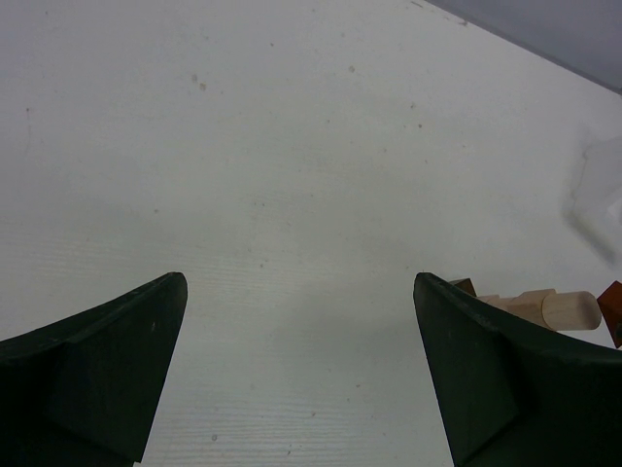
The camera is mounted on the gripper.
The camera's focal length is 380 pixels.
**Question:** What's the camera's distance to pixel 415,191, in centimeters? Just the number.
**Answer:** 44.0

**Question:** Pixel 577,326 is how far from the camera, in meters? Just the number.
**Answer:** 0.303

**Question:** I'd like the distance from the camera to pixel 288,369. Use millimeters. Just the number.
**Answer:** 332

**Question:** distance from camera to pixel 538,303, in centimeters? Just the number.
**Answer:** 31.9

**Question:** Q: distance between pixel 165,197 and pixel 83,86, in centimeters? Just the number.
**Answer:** 11.7

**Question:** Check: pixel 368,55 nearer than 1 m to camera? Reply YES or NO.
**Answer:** YES

